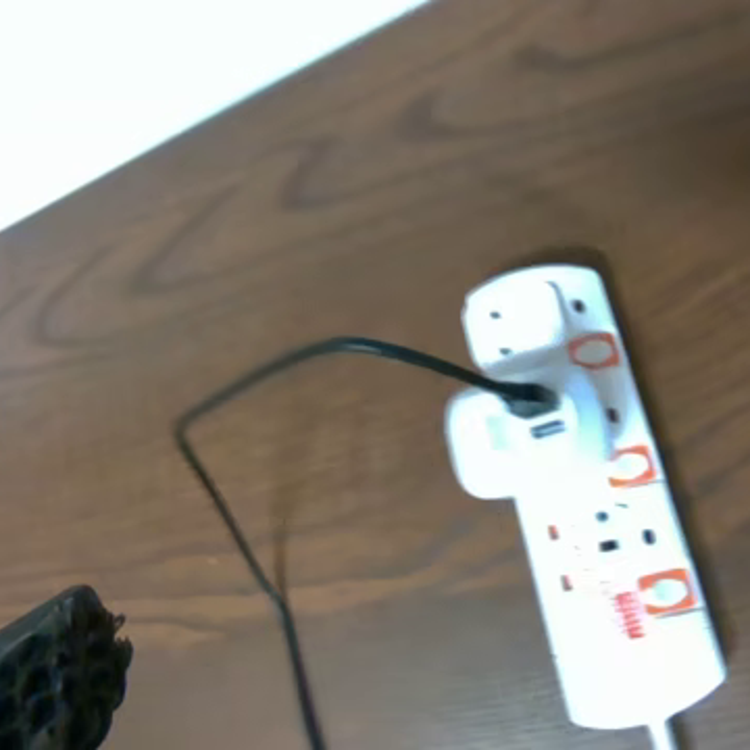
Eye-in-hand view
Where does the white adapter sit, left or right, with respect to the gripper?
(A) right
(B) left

(A)

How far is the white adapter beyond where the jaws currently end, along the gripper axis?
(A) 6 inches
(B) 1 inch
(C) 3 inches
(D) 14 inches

(A)

